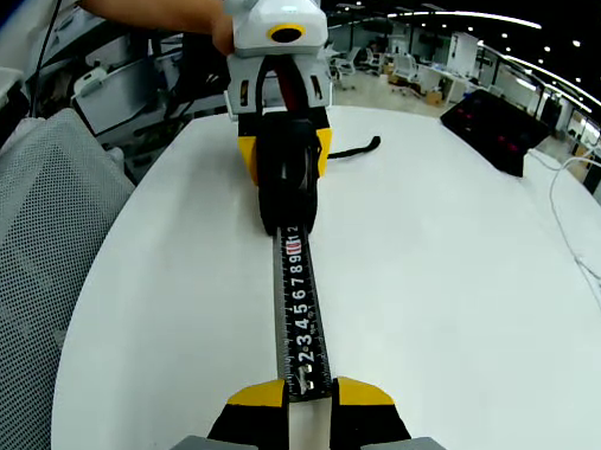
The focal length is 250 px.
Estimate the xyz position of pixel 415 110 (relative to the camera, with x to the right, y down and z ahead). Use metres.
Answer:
(1.543, -1.628, 2.956)

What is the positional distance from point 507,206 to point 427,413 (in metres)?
0.284

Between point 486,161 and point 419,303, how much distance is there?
353mm

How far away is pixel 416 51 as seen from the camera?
4025 millimetres

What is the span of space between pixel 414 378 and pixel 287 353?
77 mm

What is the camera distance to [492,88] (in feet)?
11.020

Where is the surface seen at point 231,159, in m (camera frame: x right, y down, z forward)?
(-0.088, -0.086, 0.309)

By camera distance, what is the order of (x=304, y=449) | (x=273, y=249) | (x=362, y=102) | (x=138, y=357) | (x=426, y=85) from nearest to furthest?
(x=304, y=449) < (x=138, y=357) < (x=273, y=249) < (x=362, y=102) < (x=426, y=85)

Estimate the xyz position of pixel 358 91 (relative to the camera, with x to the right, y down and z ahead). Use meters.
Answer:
(0.874, -2.125, 3.485)

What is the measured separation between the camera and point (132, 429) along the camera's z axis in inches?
3.35

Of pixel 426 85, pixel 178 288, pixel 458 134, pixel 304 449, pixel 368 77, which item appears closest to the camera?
pixel 304 449

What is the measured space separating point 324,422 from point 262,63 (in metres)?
0.274

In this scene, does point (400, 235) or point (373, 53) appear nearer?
point (400, 235)

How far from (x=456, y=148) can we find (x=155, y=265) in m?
0.463

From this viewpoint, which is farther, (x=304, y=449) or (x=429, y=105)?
(x=429, y=105)

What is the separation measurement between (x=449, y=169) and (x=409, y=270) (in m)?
0.209

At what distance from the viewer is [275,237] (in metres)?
0.194

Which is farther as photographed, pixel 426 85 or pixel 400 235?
pixel 426 85

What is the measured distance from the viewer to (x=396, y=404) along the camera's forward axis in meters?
0.105

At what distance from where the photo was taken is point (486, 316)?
0.140 m

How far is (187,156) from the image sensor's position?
1.074 feet

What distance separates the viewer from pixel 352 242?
196mm

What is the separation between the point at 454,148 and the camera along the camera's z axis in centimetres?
36.2
